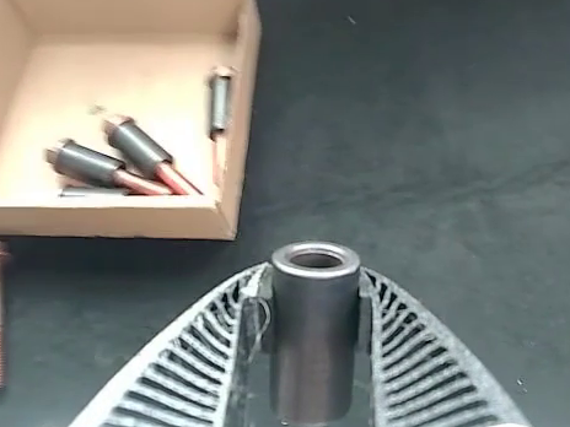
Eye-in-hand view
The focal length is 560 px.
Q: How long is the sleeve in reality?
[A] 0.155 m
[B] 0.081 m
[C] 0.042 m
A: C
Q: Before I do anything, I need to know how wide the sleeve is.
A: 0.019 m
